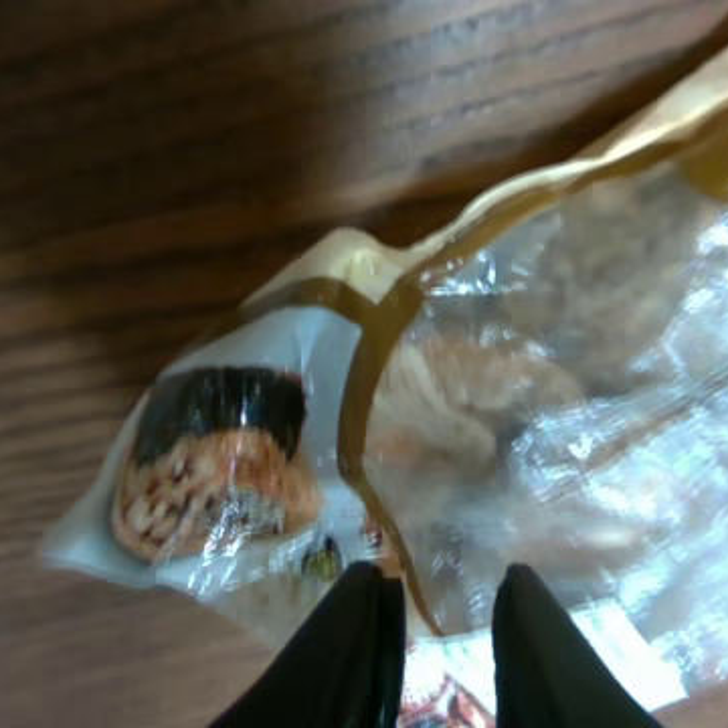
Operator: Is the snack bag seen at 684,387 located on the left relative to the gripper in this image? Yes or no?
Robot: no
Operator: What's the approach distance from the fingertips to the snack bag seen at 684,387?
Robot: roughly 0.042 m
